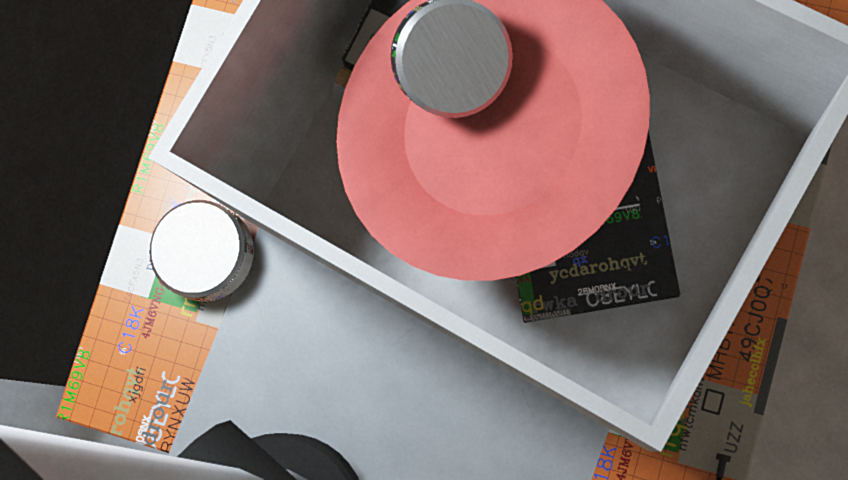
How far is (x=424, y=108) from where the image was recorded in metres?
0.852

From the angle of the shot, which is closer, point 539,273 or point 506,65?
point 506,65

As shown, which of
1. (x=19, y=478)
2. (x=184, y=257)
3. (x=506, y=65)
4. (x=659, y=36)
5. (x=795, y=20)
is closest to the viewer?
(x=19, y=478)

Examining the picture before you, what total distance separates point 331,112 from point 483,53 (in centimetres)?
23.6

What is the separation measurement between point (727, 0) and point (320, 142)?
15.21 inches

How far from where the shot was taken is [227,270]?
1.003 metres

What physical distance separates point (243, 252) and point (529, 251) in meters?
0.283

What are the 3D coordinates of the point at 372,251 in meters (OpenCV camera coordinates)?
(-0.044, 0.010, 1.019)

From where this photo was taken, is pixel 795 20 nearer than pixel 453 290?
Yes

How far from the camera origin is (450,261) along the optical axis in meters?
0.858

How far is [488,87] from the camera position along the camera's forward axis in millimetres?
853

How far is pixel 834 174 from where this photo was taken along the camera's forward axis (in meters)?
1.616

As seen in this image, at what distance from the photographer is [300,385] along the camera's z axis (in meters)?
1.012

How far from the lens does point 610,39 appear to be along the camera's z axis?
0.851 m

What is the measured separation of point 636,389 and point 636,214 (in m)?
0.143

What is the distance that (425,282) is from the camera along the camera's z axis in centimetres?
100.8

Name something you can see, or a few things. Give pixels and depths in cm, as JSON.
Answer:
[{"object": "can", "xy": [201, 250], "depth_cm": 100.9}]

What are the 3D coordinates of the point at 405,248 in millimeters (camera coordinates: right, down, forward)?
(-14, 6, 872)
